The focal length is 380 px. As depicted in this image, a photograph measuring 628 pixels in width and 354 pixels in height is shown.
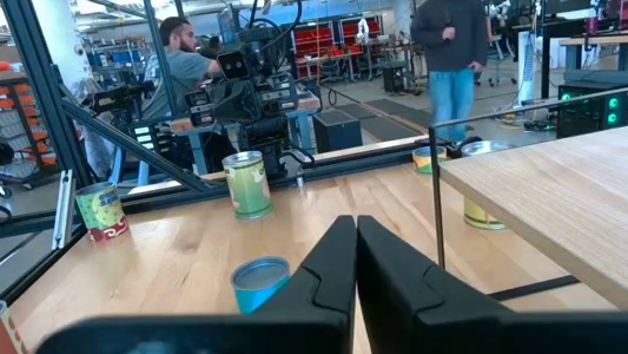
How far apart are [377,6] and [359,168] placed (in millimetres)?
4620

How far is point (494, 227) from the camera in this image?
48.3 centimetres

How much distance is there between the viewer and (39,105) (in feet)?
2.290

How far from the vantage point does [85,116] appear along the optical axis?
27.92 inches

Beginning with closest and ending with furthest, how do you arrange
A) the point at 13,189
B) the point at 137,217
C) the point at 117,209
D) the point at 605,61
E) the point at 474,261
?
the point at 474,261
the point at 117,209
the point at 137,217
the point at 605,61
the point at 13,189

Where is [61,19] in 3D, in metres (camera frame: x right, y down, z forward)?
(-1.742, -1.088, 2.649)

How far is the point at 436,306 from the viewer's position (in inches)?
2.36

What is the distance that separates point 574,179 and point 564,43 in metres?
4.322

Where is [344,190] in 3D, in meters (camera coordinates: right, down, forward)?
(0.057, 0.024, 0.699)

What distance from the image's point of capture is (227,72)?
1.983ft

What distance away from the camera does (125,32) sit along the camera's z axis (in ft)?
13.119

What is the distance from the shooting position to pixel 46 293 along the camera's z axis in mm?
521

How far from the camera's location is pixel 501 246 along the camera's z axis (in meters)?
0.442

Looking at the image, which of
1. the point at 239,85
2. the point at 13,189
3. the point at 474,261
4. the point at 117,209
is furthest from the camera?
the point at 13,189

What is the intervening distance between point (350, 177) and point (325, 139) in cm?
201.0

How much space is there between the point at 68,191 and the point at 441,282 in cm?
80.0

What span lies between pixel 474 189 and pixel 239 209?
46.0 cm

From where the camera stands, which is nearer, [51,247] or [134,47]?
[51,247]

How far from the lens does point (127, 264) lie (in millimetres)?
563

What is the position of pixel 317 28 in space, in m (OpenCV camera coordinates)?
(0.048, -1.846, 4.734)

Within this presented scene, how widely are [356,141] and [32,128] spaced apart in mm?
3594

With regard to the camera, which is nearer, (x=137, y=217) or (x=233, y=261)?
(x=233, y=261)

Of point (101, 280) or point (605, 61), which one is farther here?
point (605, 61)
